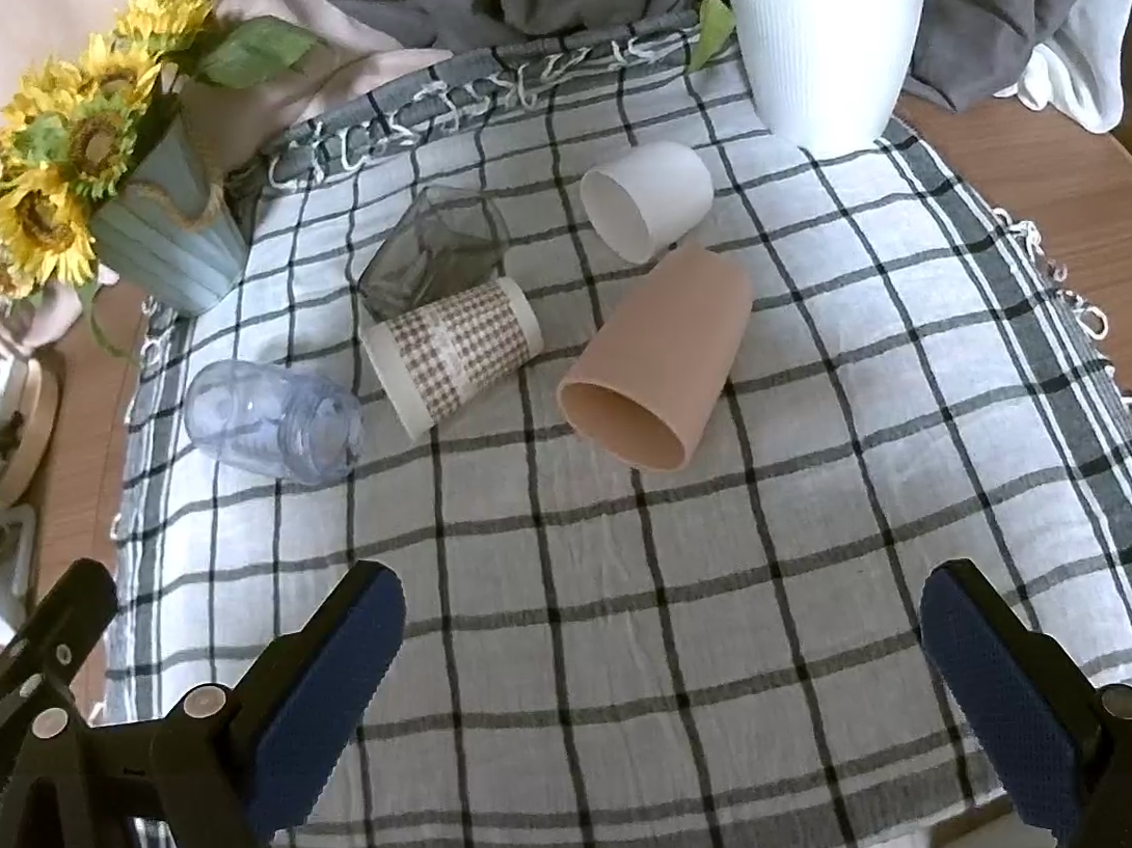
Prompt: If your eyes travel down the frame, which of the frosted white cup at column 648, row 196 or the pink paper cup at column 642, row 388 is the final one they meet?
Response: The pink paper cup

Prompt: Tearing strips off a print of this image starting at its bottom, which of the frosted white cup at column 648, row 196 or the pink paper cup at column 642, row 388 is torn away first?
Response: The pink paper cup

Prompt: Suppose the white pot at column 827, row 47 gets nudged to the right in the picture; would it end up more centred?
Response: No

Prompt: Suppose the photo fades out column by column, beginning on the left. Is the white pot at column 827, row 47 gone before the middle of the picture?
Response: No

